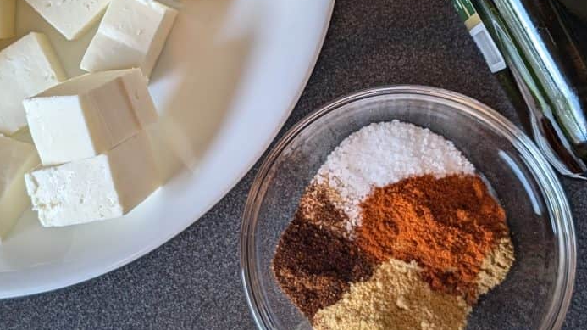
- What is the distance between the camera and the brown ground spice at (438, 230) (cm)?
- 27.3 centimeters.
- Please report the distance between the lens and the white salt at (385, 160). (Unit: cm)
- 28.2 centimeters.
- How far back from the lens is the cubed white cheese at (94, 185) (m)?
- 0.262 meters.
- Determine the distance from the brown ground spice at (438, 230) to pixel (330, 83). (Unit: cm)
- 4.2 centimeters.
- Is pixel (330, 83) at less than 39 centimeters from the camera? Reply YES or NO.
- YES.
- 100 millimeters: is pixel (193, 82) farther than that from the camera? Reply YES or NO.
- YES.
